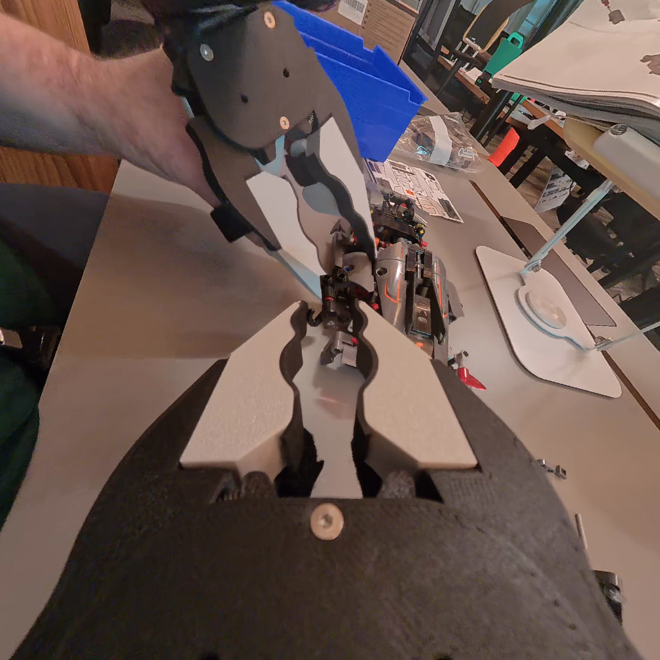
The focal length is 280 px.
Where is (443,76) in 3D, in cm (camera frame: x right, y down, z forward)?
(93.2, -207.6, 226.4)

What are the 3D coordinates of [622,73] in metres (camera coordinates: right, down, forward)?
(0.286, -0.250, 0.270)

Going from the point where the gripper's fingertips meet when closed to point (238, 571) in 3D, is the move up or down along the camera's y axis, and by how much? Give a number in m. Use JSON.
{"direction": "down", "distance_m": 0.053}

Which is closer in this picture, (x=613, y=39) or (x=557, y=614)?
(x=557, y=614)

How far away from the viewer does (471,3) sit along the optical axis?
194.08 inches

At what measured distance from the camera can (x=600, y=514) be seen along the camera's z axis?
9.22 inches

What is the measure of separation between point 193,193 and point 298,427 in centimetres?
28.9

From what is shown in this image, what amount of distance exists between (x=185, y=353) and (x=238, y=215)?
0.099 m

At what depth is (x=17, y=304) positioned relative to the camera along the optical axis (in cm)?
16.2

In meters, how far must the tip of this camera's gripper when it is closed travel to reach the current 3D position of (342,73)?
0.369

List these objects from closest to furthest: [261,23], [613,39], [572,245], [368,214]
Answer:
[261,23] → [368,214] → [613,39] → [572,245]

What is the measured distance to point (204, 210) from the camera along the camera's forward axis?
0.270 meters

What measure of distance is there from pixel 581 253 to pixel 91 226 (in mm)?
2667

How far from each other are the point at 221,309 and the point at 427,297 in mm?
167

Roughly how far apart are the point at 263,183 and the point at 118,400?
0.151m

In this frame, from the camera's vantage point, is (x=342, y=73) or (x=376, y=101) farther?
(x=376, y=101)

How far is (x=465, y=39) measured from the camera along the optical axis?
232.2 centimetres

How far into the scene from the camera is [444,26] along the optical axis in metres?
1.192

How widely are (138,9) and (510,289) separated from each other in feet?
4.099

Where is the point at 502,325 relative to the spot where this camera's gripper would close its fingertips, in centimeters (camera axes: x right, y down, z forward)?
(21.1, 1.0, 18.7)

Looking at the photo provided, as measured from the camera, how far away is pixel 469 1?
16.151ft

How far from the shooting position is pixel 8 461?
0.129 metres

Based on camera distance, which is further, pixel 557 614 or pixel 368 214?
pixel 368 214

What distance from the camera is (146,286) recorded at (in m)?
0.206

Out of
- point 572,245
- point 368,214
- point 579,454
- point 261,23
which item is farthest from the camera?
point 572,245

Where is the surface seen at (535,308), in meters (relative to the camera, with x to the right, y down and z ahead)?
(0.270, -0.029, 0.364)

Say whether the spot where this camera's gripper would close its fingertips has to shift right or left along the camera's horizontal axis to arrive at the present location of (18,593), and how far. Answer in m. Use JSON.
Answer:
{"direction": "left", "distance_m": 0.127}
